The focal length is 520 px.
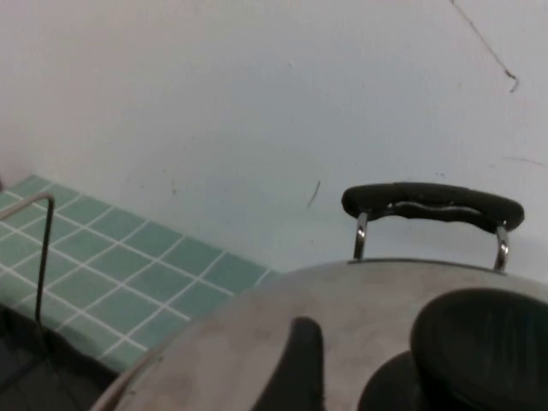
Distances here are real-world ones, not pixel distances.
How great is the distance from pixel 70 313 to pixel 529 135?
0.32 m

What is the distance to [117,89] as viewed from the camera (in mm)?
462

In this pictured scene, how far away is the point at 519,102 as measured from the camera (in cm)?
26.7

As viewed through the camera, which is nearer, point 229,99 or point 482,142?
point 482,142

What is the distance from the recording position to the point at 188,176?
457 millimetres

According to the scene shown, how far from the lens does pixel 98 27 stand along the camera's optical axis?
1.434 feet

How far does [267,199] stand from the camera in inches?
16.07

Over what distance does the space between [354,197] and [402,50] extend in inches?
3.89

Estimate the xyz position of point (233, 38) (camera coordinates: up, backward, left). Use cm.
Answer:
(12.1, -35.4, 2.6)

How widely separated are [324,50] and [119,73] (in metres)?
0.21

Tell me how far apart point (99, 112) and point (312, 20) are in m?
0.26

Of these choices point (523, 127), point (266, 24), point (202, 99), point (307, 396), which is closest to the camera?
point (307, 396)

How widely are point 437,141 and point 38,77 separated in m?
0.40

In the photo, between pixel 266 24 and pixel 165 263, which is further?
pixel 165 263

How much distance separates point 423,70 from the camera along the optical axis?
0.950 ft

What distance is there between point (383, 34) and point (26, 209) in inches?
14.78

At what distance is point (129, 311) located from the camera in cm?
38.8

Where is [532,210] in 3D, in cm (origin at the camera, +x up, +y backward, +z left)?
(0.4, -28.9, -14.3)

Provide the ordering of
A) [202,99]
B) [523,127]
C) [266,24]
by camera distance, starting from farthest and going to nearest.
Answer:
[202,99]
[266,24]
[523,127]

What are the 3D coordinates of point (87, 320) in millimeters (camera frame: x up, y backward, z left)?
(-75, -379, 134)

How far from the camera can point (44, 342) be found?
14.22 inches

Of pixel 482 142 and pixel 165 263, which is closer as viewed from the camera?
pixel 482 142

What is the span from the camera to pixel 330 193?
1.213 ft
